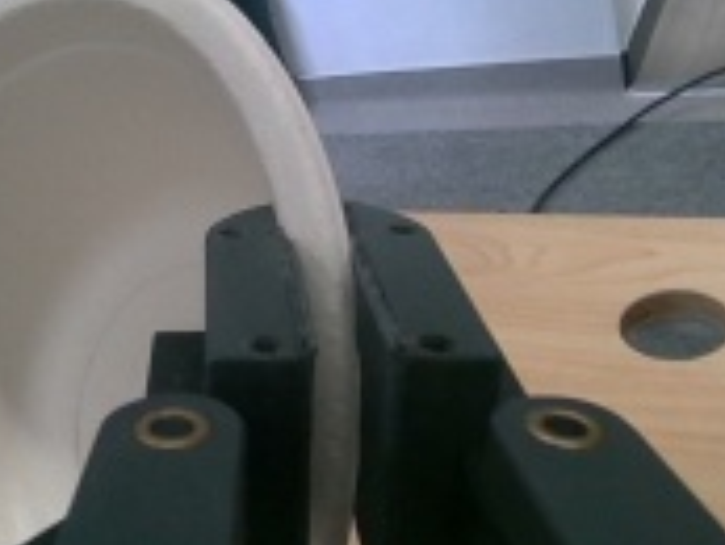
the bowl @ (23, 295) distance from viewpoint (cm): 19.8
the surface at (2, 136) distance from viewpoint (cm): 19.1
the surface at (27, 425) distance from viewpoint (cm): 19.5
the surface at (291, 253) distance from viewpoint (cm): 10.0
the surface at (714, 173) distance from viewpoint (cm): 159.0
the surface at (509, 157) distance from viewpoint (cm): 179.3
